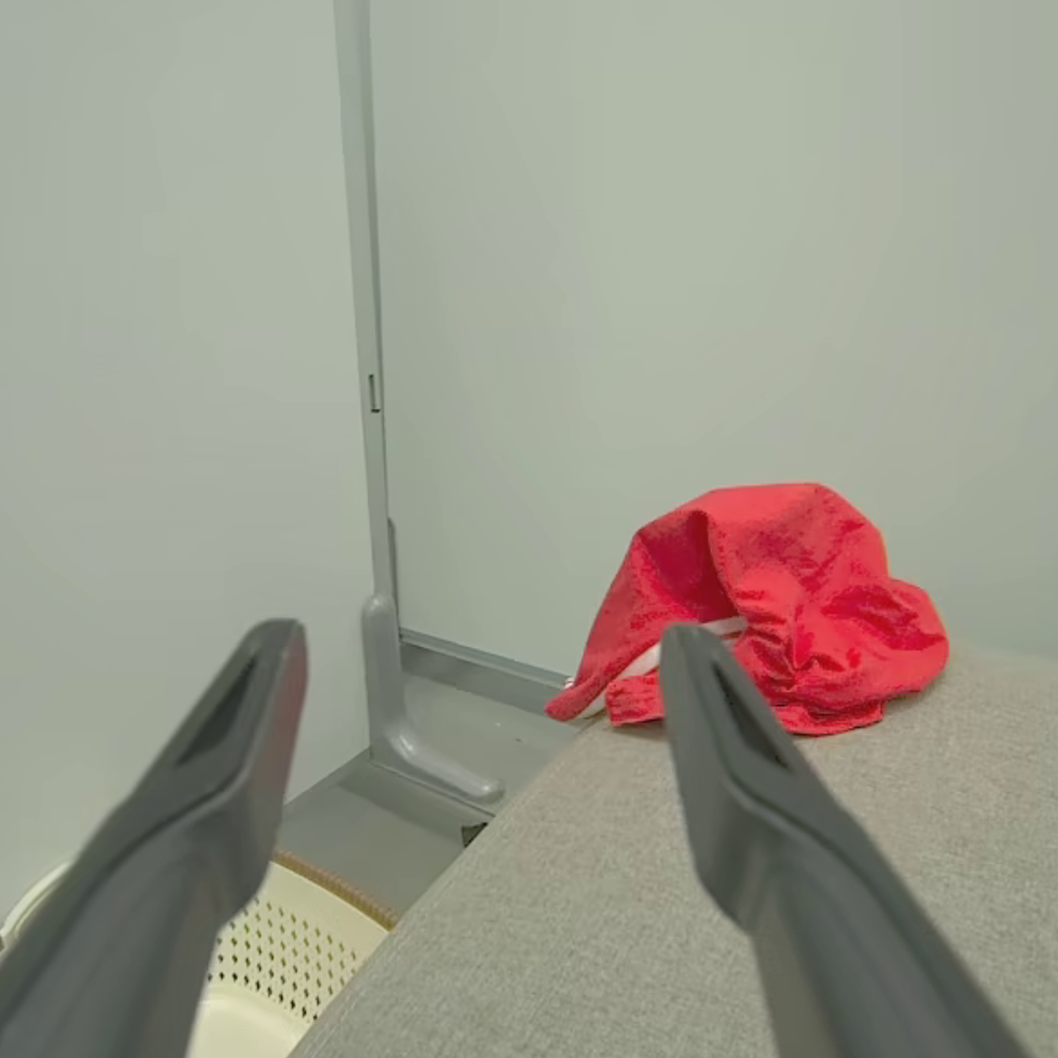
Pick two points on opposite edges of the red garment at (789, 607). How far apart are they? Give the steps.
Physical span ≈ 18.9 cm
Edges: (606, 598), (937, 616)
Span in the image = √((937 − 606)² + (616 − 598)²) = 331 px
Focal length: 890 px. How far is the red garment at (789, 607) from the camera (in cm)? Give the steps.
Depth = focal length × physical span / span in the image = 890 × 18.9 / 331 = 50.8 cm
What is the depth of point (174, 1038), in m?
0.070
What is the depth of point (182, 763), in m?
0.083
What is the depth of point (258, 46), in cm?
62.9
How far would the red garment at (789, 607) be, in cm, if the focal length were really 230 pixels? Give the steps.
Depth = focal length × physical span / span in the image = 230 × 18.9 / 331 = 13.1 cm
